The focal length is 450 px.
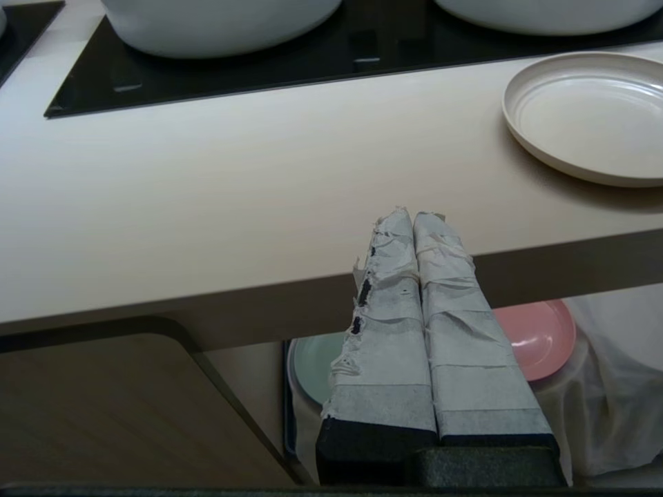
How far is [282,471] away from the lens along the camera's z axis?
2.107 ft

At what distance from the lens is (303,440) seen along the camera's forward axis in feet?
2.19

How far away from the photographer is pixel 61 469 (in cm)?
54.8

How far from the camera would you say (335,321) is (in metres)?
0.36

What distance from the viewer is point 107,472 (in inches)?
22.13

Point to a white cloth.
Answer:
(644,408)

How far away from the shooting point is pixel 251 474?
2.074ft
